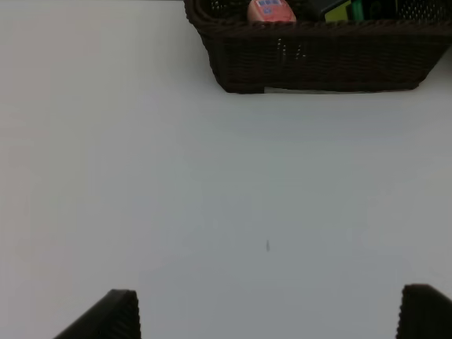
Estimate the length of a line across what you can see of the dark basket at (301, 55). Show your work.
Real size ≈ 25.6 cm
Opposite edges: (203, 43), (451, 43)
Size in pixels = 451 - 203 = 248 px
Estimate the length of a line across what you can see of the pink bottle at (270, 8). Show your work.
Real size ≈ 5.1 cm
Opposite edges: (248, 8), (291, 8)
Size in pixels = 291 - 248 = 43 px
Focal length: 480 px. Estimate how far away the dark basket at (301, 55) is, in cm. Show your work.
Depth = focal length * real size / size in pixels = 480 * 25.6 / 248 = 49.5 cm
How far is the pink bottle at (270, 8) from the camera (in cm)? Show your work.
Depth = focal length * real size / size in pixels = 480 * 5.1 / 43 = 56.9 cm
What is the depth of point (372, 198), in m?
0.471
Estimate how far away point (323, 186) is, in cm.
47.7
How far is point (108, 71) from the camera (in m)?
0.557
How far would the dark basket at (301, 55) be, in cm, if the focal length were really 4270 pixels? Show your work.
Depth = focal length * real size / size in pixels = 4270 * 25.6 / 248 = 440.8 cm
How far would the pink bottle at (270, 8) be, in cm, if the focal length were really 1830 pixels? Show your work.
Depth = focal length * real size / size in pixels = 1830 * 5.1 / 43 = 217.0 cm
